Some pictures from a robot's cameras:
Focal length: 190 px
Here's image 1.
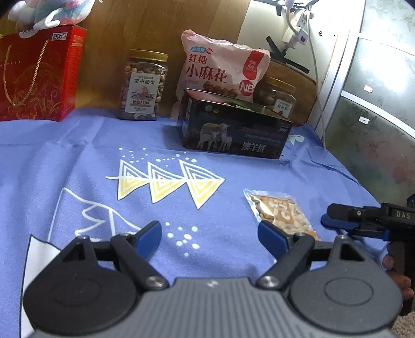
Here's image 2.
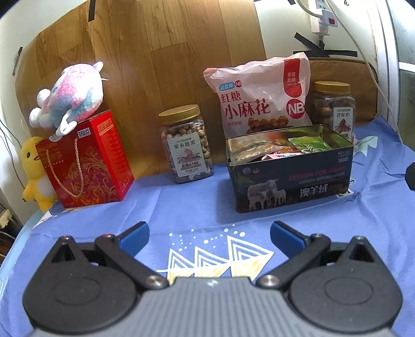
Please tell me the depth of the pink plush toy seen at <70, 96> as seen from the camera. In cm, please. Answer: Approx. 27.1 cm
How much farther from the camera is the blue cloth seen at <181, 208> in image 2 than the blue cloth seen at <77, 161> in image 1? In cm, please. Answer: 14.6 cm
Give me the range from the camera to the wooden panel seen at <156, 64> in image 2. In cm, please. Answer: Approx. 37.8 cm
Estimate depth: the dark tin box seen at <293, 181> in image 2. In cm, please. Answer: Approx. 26.1 cm
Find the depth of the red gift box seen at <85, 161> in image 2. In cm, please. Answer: Approx. 34.8 cm
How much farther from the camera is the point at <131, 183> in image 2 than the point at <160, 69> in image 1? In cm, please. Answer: 11.3 cm
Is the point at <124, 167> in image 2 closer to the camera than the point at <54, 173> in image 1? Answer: No
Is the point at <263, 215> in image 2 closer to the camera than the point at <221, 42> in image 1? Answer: Yes
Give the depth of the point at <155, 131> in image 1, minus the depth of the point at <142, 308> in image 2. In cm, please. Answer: 29.3 cm
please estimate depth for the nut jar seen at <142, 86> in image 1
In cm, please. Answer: Approx. 34.1 cm
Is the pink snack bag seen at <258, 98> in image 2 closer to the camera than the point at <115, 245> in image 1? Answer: No
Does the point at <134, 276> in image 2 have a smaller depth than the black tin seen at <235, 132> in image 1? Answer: Yes
